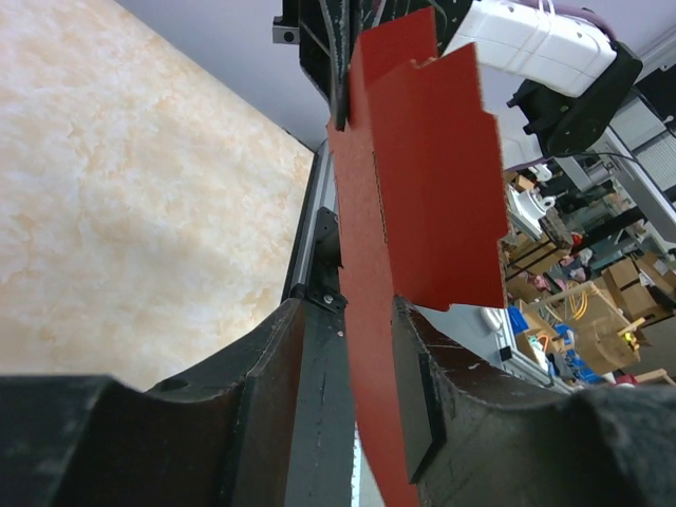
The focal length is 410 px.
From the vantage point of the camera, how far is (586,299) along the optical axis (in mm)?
2931

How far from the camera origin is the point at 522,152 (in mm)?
479

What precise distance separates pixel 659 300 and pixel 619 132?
349.4 centimetres

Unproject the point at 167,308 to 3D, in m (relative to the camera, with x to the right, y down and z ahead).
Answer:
(-0.184, 0.057, 0.430)

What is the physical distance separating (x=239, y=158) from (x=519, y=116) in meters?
0.398

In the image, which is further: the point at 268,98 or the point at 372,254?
the point at 268,98

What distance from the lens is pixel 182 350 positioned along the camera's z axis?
41.8 cm

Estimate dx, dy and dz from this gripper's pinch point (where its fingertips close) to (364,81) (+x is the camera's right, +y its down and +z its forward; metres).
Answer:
(0.007, -0.084, 0.006)

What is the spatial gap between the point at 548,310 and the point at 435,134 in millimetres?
3545

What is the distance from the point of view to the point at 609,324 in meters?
2.684

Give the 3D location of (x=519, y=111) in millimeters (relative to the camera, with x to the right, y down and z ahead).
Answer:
(211, -171, 492)

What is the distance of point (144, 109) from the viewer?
55.2 centimetres

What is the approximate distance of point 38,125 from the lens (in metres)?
0.437

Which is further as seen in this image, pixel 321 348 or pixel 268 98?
pixel 268 98

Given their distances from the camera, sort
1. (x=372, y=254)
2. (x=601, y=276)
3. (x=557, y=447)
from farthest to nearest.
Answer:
(x=601, y=276)
(x=372, y=254)
(x=557, y=447)

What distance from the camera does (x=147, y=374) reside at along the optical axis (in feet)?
1.256

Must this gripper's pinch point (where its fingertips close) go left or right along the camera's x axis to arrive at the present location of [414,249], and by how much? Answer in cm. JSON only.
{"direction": "right", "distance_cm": 2.5}

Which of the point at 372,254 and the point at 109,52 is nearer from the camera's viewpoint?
the point at 372,254

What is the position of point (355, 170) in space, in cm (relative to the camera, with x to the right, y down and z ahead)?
(0.5, -3.8, 18.8)

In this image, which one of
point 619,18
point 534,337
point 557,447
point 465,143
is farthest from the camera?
point 534,337

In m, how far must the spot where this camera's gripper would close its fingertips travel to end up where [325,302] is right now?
0.437

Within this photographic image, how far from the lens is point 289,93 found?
0.781 m

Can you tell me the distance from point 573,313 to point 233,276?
3.048 m

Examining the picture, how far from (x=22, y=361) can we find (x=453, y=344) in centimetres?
36.6

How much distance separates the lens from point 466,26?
33.2 cm

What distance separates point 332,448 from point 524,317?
2733 millimetres

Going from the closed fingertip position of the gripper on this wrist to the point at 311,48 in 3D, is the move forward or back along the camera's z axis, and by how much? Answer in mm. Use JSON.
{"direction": "forward", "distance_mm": 82}
